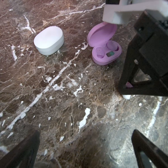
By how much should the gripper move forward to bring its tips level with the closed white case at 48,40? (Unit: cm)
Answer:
Around 12.8cm forward.
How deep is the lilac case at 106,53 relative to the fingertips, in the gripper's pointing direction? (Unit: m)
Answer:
Approximately 0.118m.
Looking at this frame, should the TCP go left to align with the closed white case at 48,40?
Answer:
yes
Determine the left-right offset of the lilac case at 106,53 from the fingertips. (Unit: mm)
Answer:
Looks like 44mm to the right.
